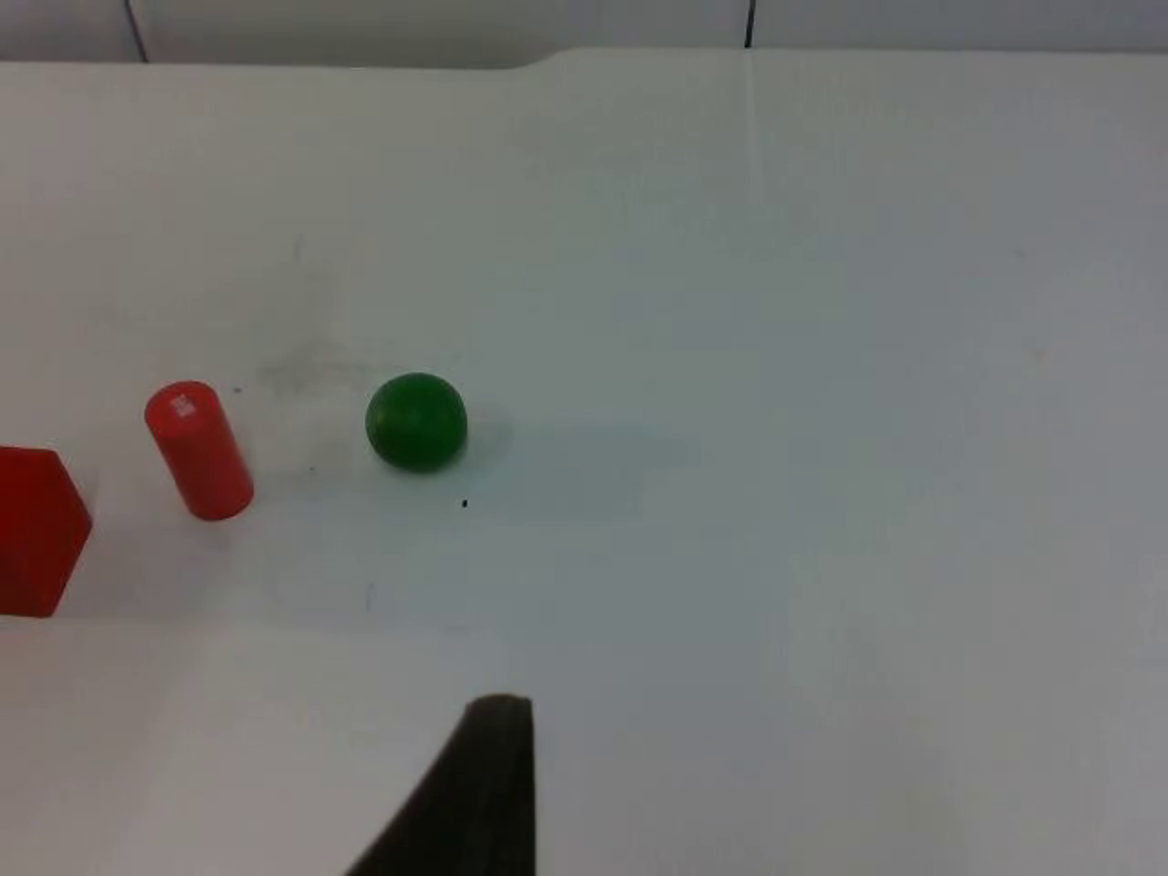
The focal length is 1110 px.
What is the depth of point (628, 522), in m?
0.481
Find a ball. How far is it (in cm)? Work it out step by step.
Location: (415, 418)
Edge pixels: (365, 423), (468, 423)
Size in pixels = 468 − 365 = 103 px
Real size ≈ 4.4 cm
Distance from the camera = focal length × real size ÷ size in pixels = 1110 × 4.4 ÷ 103 = 47.4 cm
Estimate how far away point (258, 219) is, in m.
0.617
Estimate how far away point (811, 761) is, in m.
0.410
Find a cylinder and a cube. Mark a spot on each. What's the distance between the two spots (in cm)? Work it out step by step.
Cylinder: at (201, 449), depth ≈ 44.5 cm
Cube: at (35, 530), depth ≈ 43.1 cm
Offset across the image ≈ 6.6 cm
Depth offset = 44.5 − 43.1 = 1.4 cm
Total distance = √(offset across the image² + depth offset²) = √(6.6² + 1.4²) = 6.7 cm
